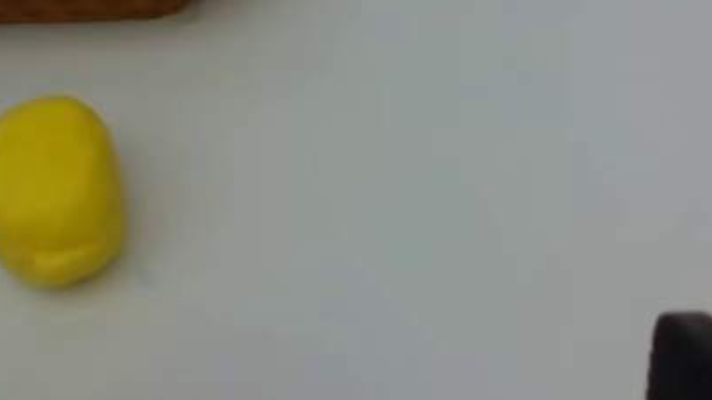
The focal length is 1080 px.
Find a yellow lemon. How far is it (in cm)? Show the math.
Position in the image: (50, 192)
Edge pixels: (35, 101), (66, 284)
Size in the image = sqrt((66 - 35)**2 + (284 - 101)**2) = 186 px
True size ~ 7.5 cm
Depth = focal length * true size / size in the image = 1080 * 7.5 / 186 = 43.5 cm
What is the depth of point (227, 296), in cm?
43.7
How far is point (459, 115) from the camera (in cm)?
49.0
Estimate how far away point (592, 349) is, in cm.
41.1
